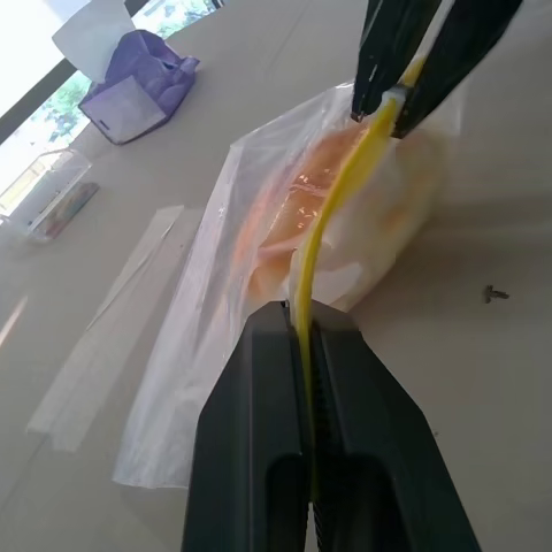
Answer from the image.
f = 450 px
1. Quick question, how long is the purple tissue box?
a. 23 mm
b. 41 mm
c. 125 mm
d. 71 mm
c.
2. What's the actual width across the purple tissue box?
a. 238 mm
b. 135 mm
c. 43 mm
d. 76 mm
d.
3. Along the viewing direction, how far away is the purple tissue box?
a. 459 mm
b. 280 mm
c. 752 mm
a.
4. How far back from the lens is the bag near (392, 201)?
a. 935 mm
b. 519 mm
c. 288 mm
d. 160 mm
d.
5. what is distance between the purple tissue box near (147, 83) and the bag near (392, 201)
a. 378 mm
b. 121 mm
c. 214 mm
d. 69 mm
a.
